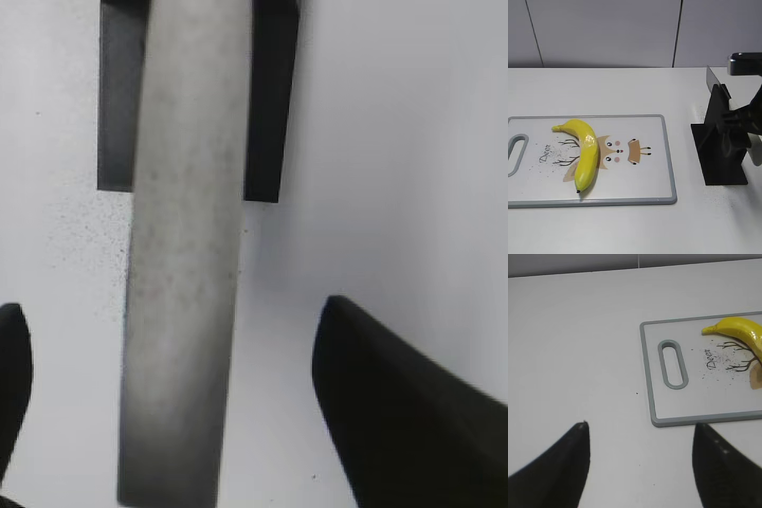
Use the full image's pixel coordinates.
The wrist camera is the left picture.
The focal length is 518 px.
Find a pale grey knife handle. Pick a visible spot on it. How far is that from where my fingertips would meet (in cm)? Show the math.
Where the fingertips would meet: at (174, 343), depth ≈ 12.1 cm
Pale grey knife handle: at (178, 319), depth ≈ 9.1 cm
Forward = object depth - fingertip depth = 9.1 - 12.1 = -3.0 cm
Right of the fingertips ≈ 0.1 cm
Down from the fingertips ≈ -1.1 cm
Total distance = √(forward² + right² + down²) = √((-3.0)² + 0.1² + (-1.1)²) = 3.2 cm
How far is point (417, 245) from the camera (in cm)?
23.2
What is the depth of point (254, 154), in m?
0.22
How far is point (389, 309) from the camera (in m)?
0.24
